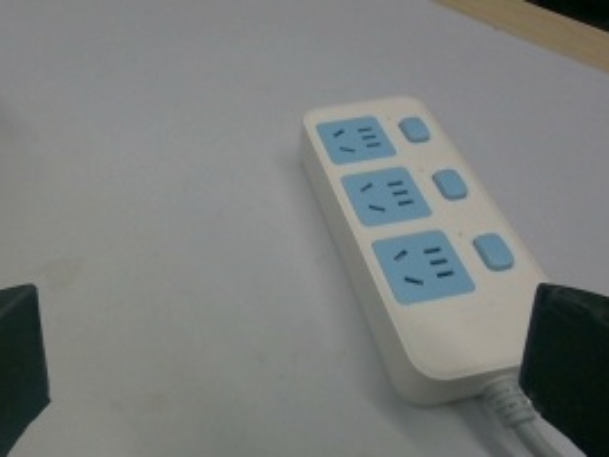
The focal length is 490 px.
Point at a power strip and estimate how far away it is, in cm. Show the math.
Pixel: (406, 227)
Edges: (348, 271), (497, 210)
Size in pixels = √((497 - 348)² + (271 - 210)²) = 161 px
Physical size ≈ 7.3 cm
Depth = focal length × physical size / size in pixels = 490 × 7.3 / 161 = 22.2 cm
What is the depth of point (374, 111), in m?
0.269
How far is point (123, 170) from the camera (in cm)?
28.9
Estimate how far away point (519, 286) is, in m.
0.199
